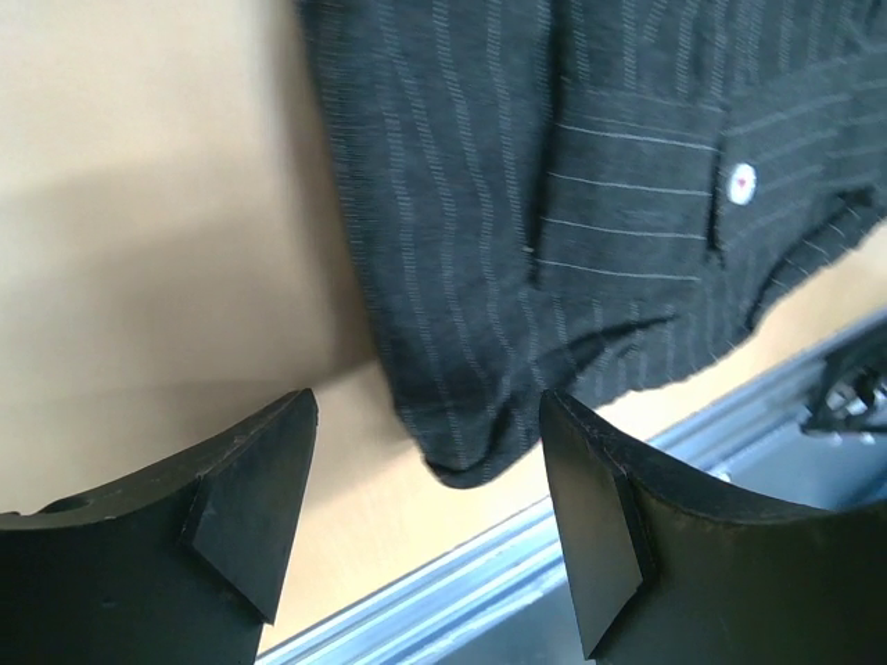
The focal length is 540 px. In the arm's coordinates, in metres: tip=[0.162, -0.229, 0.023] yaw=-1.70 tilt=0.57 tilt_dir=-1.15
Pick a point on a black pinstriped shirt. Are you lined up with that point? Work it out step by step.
Black pinstriped shirt: at (543, 158)
Where the gripper would land: (414, 384)
Error right in the picture ≈ 0.041 m
Error up in the picture ≈ 0.058 m
Picture right, in the arm's axes = (cos(yaw), sin(yaw)) = (cos(-1.70), sin(-1.70)) = (-0.129, -0.992)
Picture up, in the arm's axes = (-sin(yaw), cos(yaw)) = (0.992, -0.129)
Move = error right * picture right + error up * picture up = 0.041 * (-0.129, -0.992) + 0.058 * (0.992, -0.129) = (0.052, -0.048) m
Target = tip + move = (0.162, -0.229) + (0.052, -0.048) = (0.214, -0.277) m
Distance to move = sqrt(0.052^2 + (-0.048)^2) = 0.071 m
Lined up (within 0.02 m)? 0.071 >= 0.02, so no
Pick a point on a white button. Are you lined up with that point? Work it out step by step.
White button: at (743, 179)
Where the gripper would land: (414, 384)
Error right in the picture ≈ 0.118 m
Error up in the picture ≈ 0.042 m
Picture right, in the arm's axes = (cos(yaw), sin(yaw)) = (cos(-1.70), sin(-1.70)) = (-0.129, -0.992)
Picture up, in the arm's axes = (-sin(yaw), cos(yaw)) = (0.992, -0.129)
Move = error right * picture right + error up * picture up = 0.118 * (-0.129, -0.992) + 0.042 * (0.992, -0.129) = (0.026, -0.122) m
Target = tip + move = (0.162, -0.229) + (0.026, -0.122) = (0.188, -0.351) m
Distance to move = sqrt(0.026^2 + (-0.122)^2) = 0.125 m
Lined up (within 0.02 m)? 0.125 >= 0.02, so no
